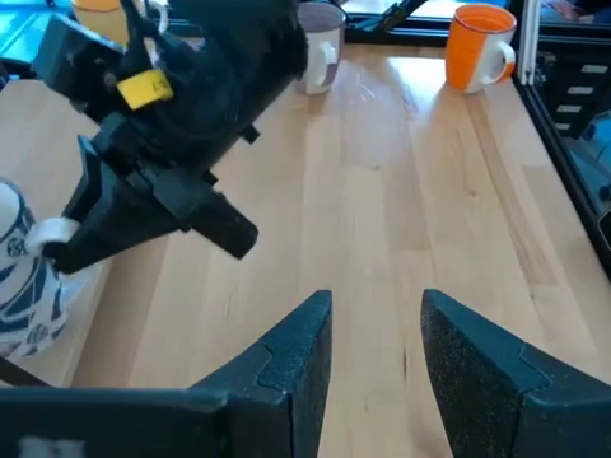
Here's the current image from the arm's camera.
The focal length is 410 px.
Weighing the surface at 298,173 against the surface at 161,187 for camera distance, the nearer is the surface at 161,187.
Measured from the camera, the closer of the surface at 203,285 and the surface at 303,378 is the surface at 303,378.
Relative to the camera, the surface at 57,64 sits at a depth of 0.21 m.
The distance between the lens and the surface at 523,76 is 0.64 m.
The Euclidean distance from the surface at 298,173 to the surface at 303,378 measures 0.46 m.
